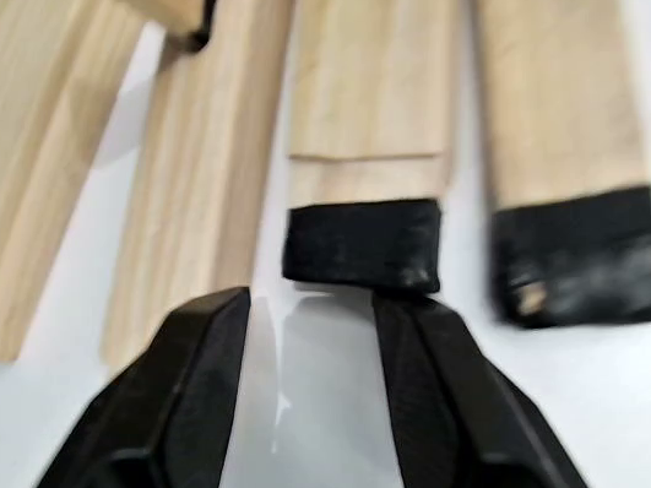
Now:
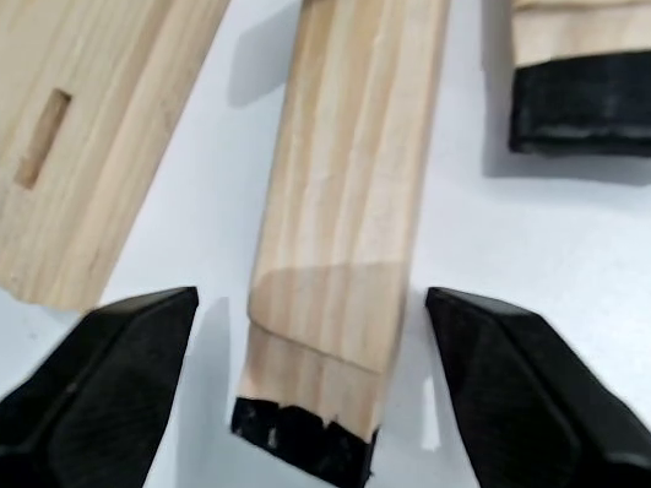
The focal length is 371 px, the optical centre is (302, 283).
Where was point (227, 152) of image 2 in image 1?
[126, 204]
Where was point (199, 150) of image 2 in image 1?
[104, 203]
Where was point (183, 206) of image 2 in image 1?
[91, 255]
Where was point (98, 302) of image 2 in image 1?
[23, 349]
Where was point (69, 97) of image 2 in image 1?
out of view
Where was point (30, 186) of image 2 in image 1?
out of view
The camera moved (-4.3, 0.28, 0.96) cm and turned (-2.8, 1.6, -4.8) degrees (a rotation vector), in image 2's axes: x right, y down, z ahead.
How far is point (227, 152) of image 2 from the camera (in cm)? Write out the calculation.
Same point in image 1: (126, 204)
Lens distortion: small
With the camera's turn undone = (126, 204) rotated by (2.8, -1.6, 4.8) degrees = (119, 168)
Parallax in x = 119 − 227 = -108 px
Pixels from centre = 119 − 302 = -183 px
Depth = (focal length × move right − pixels from centre × move ahead) ÷ parallax = (371 × (-4.3) − (-183) × 0.96) ÷ (-108) = (-1595.3 − (-175.68)) ÷ (-108) = -1419.62 ÷ (-108) = 13.1 cm
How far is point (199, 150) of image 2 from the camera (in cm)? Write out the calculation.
Same point in image 1: (104, 203)
Lens distortion: small
With the camera's turn undone = (104, 203) rotated by (2.8, -1.6, 4.8) degrees = (96, 165)
Parallax in x = 96 − 199 = -103 px
Pixels from centre = 96 − 302 = -206 px
Depth = (focal length × move right − pixels from centre × move ahead) ÷ parallax = (371 × (-4.3) − (-206) × 0.96) ÷ (-103) = (-1595.3 − (-197.76)) ÷ (-103) = -1397.54 ÷ (-103) = 13.6 cm
